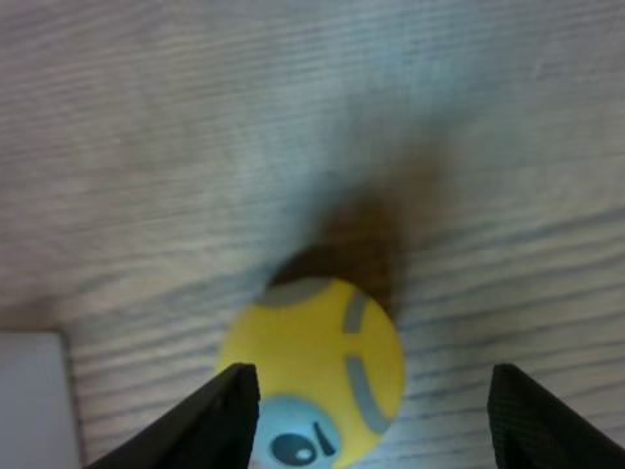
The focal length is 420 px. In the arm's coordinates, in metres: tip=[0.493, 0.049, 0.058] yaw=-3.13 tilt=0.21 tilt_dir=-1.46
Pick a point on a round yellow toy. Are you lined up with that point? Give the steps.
Round yellow toy: pixel (315, 338)
Where the gripper would land: (368, 329)
Error right in the image: about -0.015 m
Error up in the image: about 0.000 m
Image right, in the arm's axes = (cos(yaw), sin(yaw)) = (cos(-3.13), sin(-3.13)) = (-1.000, -0.012)
Image up, in the arm's axes = (-sin(yaw), cos(yaw)) = (0.012, -1.000)
Move = error right * image right + error up * image up = -0.015 * (-1.000, -0.012) + 0.000 * (0.012, -1.000) = (0.015, 0.000) m
Target = tip + move = (0.493, 0.049) + (0.015, 0.000) = (0.508, 0.049) m
Length of the move = sqrt(0.015^2 + 0.000^2) = 0.015 m
Lined up (within 0.02 m)? 0.015 < 0.02, so yes
